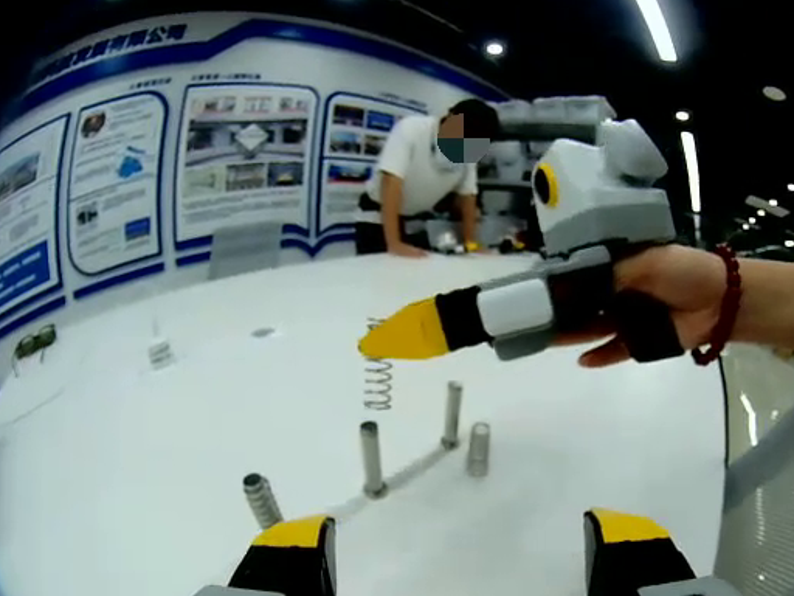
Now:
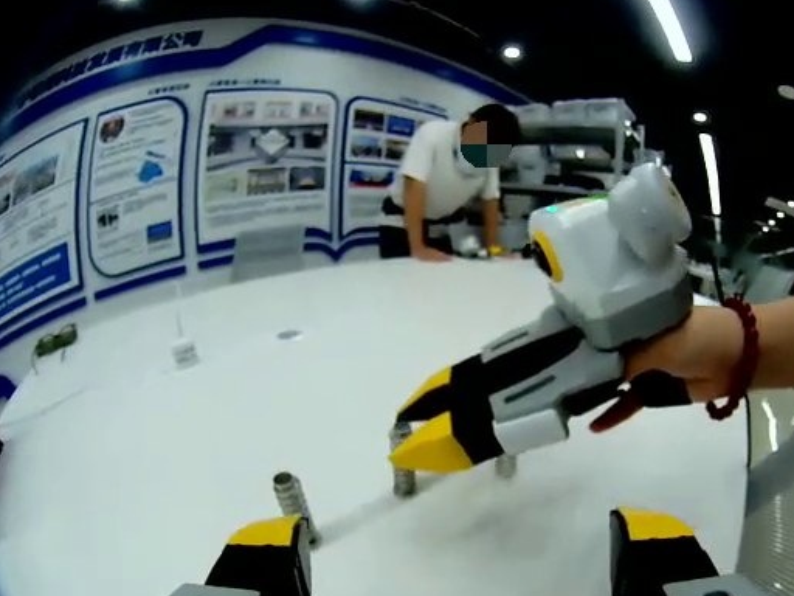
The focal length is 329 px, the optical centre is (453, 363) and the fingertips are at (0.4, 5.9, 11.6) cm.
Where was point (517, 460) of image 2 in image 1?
[488, 459]
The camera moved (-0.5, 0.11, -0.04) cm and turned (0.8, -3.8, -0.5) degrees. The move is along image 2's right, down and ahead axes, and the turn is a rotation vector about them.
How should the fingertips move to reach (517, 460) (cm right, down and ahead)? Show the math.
Same point in image 1: (488, 459)
Lens distortion: small
Corrected for the turn = (488, 459) rotated by (-0.8, 3.8, 0.5) degrees = (510, 465)
Disparity in x = 510 - 517 = -7 px, too small to triangulate
Depth ~ 25.7 cm
Right of the camera ~ 5.2 cm
Down from the camera ~ 7.9 cm
Offset = (right, down, depth) - fingertips = (5.2, 7.9, 25.7) - (0.4, 5.9, 11.6) = (4.8, 2.0, 14.1) cm
Between the fingers? no
